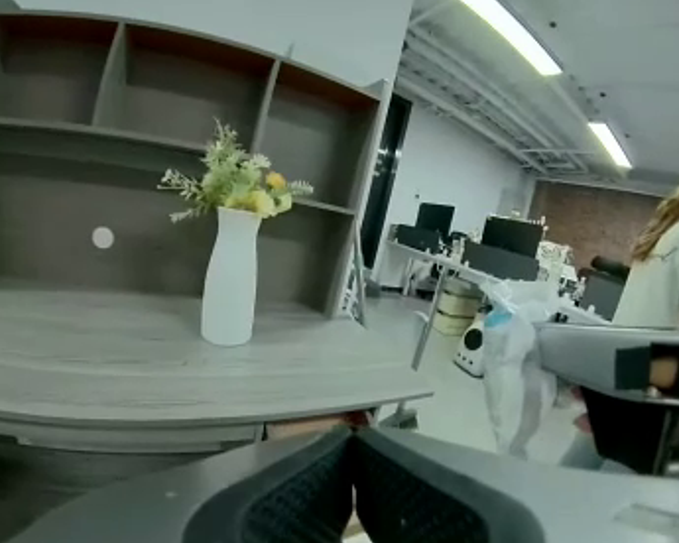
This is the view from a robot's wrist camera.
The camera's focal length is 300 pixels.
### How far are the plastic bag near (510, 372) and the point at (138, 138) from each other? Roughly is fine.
64cm

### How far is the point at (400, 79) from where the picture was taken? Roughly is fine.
309cm

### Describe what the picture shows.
A gripper points toward a grey desk with shelves and a white vase of flowers, with an office space and a person at the right in the background.

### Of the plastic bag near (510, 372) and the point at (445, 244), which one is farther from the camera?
the point at (445, 244)

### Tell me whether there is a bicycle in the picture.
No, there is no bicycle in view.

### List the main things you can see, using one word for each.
Vase, flowers, desk, shelves, monitors, lights, person, gripper

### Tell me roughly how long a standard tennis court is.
About 24 metres (78 feet)

